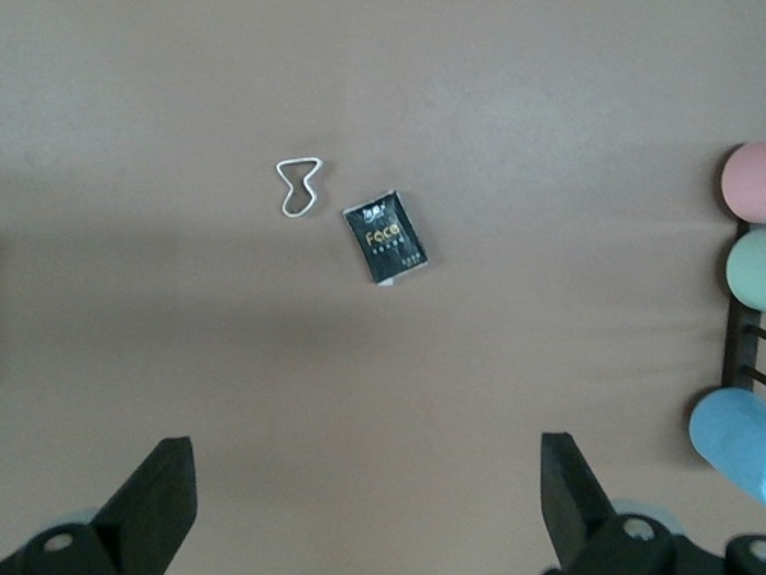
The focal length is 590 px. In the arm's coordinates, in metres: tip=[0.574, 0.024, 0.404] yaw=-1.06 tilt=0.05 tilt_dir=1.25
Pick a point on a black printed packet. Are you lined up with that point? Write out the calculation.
Black printed packet: pixel (392, 248)
Going straight down, the gripper lands at: (405, 265)
Gap right in the picture ~ -0.013 m
Gap up in the picture ~ 0.016 m
Picture right, in the arm's axes = (cos(yaw), sin(yaw)) = (cos(-1.06), sin(-1.06)) = (0.489, -0.872)
Picture up, in the arm's axes = (-sin(yaw), cos(yaw)) = (0.872, 0.489)
Move = gap right * picture right + gap up * picture up = -0.013 * (0.489, -0.872) + 0.016 * (0.872, 0.489) = (0.008, 0.019) m
Target = tip + move = (0.574, 0.024) + (0.008, 0.019) = (0.582, 0.043) m
Distance to move = sqrt(0.008**2 + 0.019**2) = 0.021 m
Lined up (within 0.02 m)? 0.021 >= 0.02, so no
